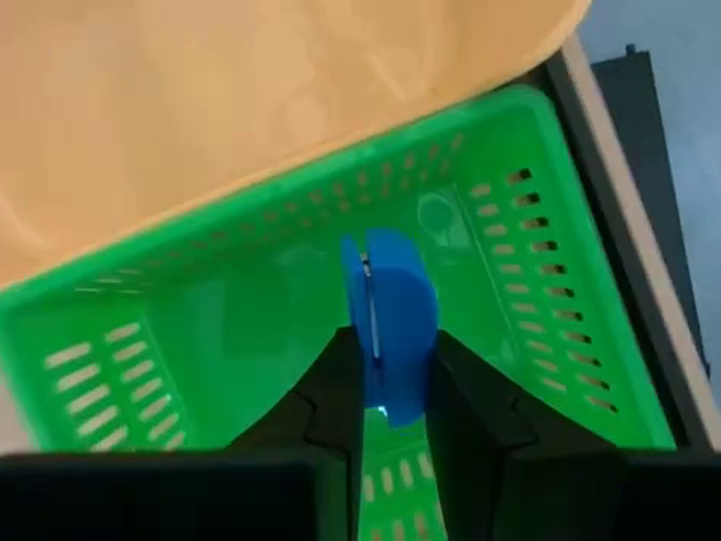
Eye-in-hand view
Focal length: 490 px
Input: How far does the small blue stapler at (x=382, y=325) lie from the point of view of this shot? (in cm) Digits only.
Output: 9.0
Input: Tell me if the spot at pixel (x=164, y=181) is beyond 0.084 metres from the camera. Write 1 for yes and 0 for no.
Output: 1
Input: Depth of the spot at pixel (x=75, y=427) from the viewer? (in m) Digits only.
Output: 0.134
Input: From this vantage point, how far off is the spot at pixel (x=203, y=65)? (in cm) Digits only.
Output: 16.6
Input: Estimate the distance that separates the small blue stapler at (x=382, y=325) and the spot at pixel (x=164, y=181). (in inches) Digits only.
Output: 4.5
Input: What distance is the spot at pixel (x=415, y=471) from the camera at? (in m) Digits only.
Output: 0.164
